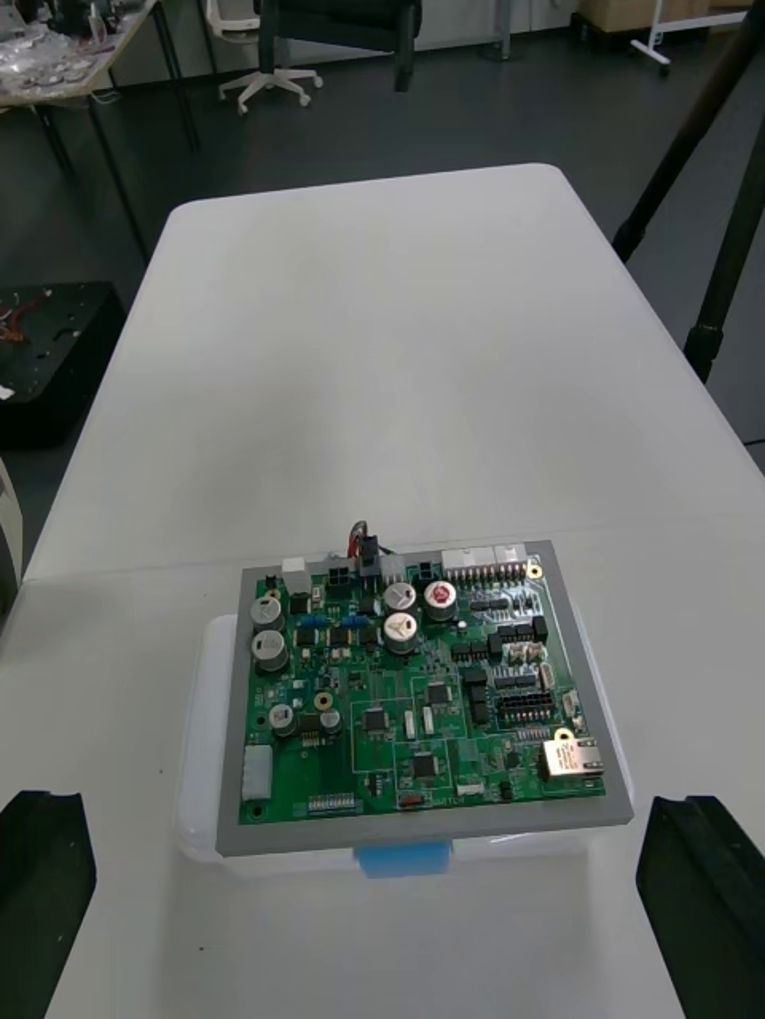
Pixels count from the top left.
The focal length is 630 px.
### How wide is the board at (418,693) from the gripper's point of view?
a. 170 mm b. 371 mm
a

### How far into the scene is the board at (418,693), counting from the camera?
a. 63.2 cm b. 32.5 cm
b

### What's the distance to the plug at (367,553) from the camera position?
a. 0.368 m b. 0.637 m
a

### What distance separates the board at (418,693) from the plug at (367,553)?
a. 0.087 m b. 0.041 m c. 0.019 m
a

